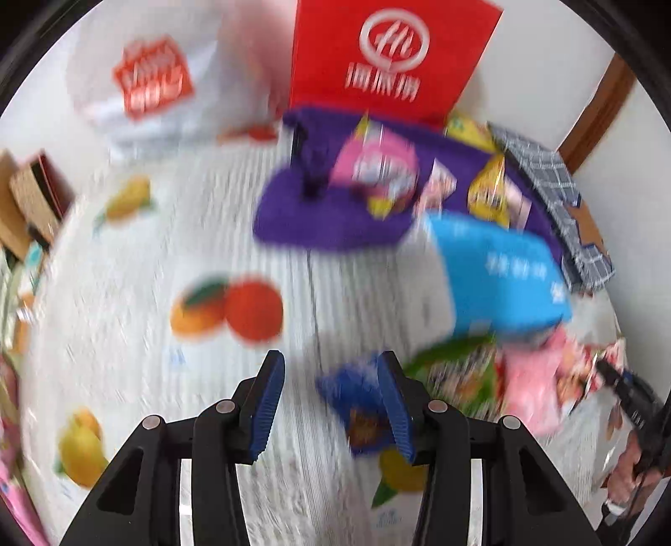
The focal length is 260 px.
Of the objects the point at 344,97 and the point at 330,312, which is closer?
the point at 330,312

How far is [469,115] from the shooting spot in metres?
0.367

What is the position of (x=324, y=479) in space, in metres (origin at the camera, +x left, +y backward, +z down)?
(0.004, -0.125, 0.112)

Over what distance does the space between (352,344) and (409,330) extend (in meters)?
0.043

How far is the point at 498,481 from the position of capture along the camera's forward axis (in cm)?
4.6

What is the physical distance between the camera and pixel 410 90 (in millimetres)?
247

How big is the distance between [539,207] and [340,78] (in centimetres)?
31.7

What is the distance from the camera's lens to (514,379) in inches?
5.51

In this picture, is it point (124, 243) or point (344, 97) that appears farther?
point (344, 97)

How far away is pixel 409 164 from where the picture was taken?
0.187 meters

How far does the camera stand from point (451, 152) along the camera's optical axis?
312mm

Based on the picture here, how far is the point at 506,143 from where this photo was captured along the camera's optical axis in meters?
0.301

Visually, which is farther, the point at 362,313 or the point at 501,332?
the point at 362,313

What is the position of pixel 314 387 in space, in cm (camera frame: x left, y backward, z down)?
(1.0, -15.5, 6.0)

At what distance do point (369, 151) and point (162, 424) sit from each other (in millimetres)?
215

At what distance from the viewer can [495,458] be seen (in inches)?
2.20

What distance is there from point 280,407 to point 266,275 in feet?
0.305
